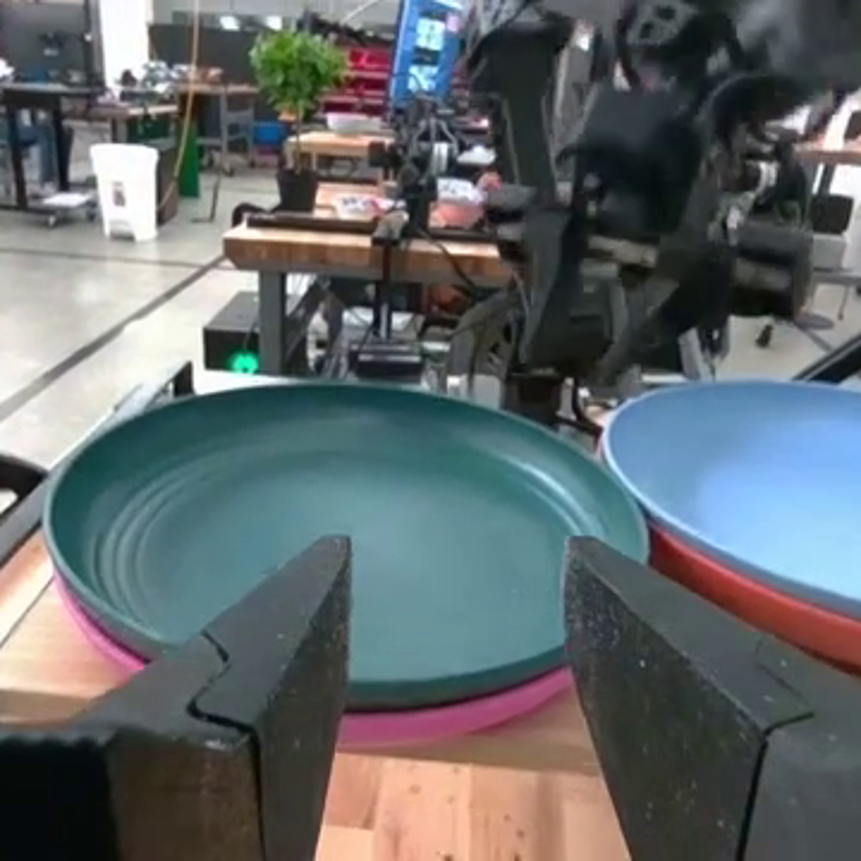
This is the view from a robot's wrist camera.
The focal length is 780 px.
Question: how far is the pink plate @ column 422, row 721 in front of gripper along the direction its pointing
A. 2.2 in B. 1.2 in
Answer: A. 2.2 in

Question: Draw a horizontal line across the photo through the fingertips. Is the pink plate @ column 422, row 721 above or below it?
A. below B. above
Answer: A. below

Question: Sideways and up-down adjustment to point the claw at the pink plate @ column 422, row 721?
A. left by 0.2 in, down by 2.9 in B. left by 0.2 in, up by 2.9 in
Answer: A. left by 0.2 in, down by 2.9 in

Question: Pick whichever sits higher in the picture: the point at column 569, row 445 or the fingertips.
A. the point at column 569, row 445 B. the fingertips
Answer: A. the point at column 569, row 445

